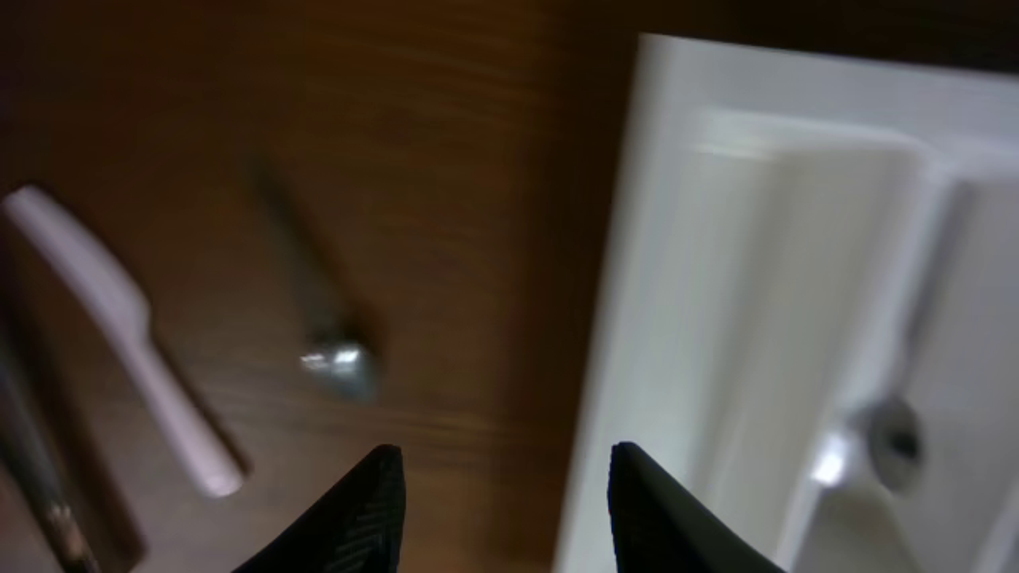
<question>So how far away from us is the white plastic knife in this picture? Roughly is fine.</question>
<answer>25 cm</answer>
